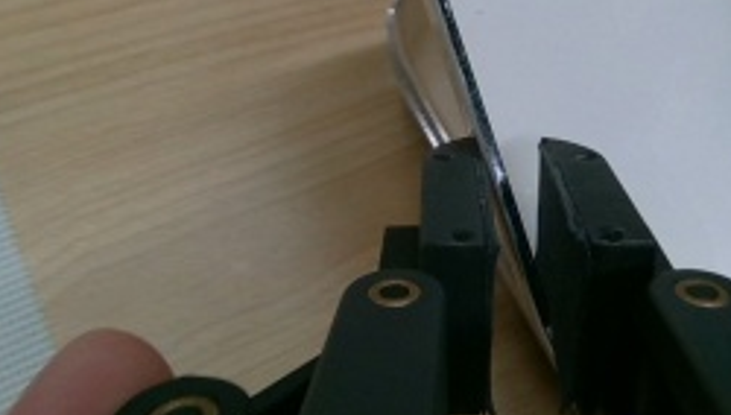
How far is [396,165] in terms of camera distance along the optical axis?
0.554ft

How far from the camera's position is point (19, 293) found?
14.3 centimetres

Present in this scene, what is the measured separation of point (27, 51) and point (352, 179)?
0.277 ft

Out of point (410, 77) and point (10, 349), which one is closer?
point (10, 349)

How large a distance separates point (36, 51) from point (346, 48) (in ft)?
0.251

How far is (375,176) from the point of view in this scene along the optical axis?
6.57 inches

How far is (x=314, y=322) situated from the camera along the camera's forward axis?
5.94 inches

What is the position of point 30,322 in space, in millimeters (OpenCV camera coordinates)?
(-67, 23, 141)

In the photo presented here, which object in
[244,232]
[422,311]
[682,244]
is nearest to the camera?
[422,311]

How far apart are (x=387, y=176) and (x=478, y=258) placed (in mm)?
93

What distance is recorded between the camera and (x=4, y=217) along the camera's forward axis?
5.84 inches

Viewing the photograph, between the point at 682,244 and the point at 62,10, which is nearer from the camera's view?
the point at 682,244

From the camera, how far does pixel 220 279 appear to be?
0.151 meters

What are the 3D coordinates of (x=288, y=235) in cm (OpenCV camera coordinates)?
(-1.8, 0.6, 15.8)

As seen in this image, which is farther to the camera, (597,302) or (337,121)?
(337,121)

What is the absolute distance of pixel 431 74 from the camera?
0.163 metres

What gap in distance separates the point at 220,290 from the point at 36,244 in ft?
0.130

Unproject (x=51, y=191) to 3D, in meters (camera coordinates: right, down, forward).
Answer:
(-0.069, -0.004, 0.152)

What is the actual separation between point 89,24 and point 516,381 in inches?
5.48

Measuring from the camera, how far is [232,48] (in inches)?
6.84

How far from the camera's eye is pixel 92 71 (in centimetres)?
16.5

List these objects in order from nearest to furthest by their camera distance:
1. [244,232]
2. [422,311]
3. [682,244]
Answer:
[422,311]
[682,244]
[244,232]

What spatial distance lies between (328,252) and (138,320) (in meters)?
0.043
